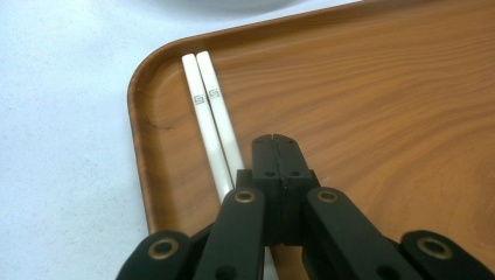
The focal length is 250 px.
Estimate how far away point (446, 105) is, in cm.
13.4
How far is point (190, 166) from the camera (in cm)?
11.4
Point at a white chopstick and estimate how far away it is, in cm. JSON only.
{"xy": [199, 77], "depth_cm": 13.2}
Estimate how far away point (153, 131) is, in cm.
12.0
